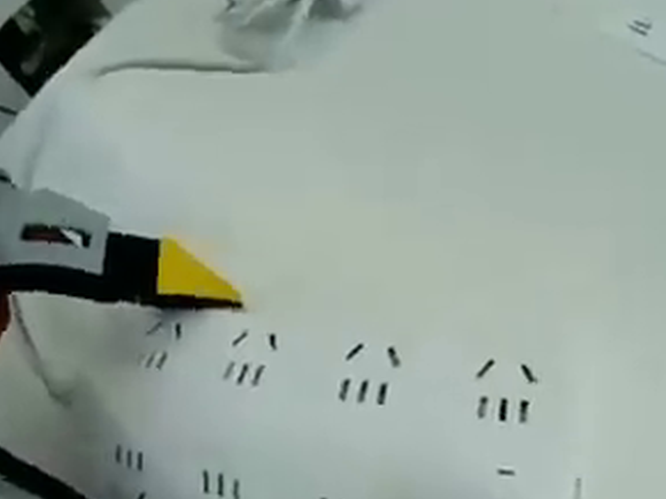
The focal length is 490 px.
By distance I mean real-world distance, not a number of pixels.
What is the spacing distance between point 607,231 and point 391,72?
5.93 inches

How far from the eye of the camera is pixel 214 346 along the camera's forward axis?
0.581ft

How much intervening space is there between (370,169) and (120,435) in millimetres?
159

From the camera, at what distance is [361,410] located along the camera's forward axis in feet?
0.491

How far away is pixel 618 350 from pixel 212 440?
0.152m

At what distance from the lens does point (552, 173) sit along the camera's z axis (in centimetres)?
20.3

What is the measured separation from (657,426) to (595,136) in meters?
0.141

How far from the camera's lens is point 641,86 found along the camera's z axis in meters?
0.220

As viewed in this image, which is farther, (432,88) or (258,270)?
(432,88)

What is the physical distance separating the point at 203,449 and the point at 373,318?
8.2 cm

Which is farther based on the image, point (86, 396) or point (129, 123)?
point (129, 123)

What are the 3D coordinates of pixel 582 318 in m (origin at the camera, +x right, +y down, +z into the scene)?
(0.094, 0.024, 0.165)

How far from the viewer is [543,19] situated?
26.7cm

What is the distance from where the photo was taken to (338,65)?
0.282 meters

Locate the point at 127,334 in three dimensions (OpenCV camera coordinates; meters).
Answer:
(-0.091, 0.030, 0.196)

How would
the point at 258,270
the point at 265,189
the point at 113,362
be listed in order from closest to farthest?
the point at 113,362 → the point at 258,270 → the point at 265,189

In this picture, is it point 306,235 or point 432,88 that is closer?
point 306,235

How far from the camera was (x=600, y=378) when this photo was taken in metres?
0.152

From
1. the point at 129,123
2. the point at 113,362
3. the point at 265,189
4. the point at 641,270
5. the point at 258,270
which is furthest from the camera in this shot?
the point at 129,123

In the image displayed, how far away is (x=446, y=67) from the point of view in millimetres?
257

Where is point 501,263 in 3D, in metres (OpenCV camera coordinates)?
(0.067, 0.005, 0.186)

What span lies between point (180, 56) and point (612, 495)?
39.2 centimetres

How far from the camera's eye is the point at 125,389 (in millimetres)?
181
